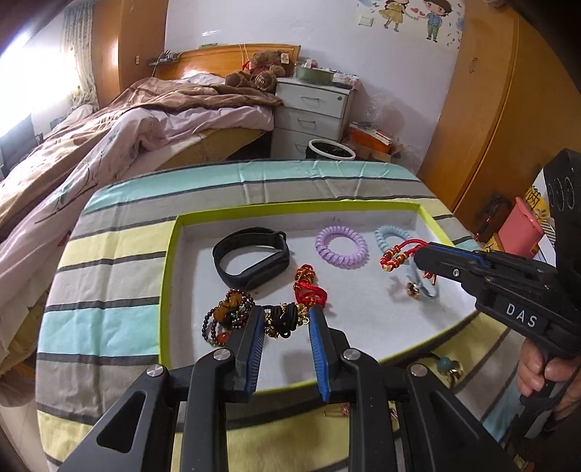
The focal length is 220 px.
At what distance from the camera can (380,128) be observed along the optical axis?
1289 millimetres

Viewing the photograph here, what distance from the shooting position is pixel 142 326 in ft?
0.458

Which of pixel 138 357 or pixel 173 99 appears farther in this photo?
pixel 173 99

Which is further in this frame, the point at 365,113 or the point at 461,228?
the point at 365,113

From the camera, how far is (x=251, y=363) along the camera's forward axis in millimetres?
76

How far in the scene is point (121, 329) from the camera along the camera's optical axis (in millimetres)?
133

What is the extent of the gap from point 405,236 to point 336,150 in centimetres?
100.5

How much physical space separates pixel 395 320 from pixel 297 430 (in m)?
0.118

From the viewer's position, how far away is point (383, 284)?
0.634 feet

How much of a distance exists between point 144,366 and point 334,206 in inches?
8.71

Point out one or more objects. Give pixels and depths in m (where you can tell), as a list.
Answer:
- bead bracelet (225, 316)
- red knot (309, 287): 0.165 m
- black band (251, 260)
- striped desk (109, 291): 0.152 m
- green tray (165, 291): 0.136 m
- purple coil (341, 245): 0.219 m

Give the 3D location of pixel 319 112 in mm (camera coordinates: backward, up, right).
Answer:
(-995, 746, 163)

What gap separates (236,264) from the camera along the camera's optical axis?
0.623 feet

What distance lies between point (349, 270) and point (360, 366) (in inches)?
5.29

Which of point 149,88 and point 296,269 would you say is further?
point 149,88

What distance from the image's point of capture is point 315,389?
0.130m

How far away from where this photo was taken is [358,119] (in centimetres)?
126.4

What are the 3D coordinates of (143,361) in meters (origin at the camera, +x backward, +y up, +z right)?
(-0.122, -0.077, -0.104)
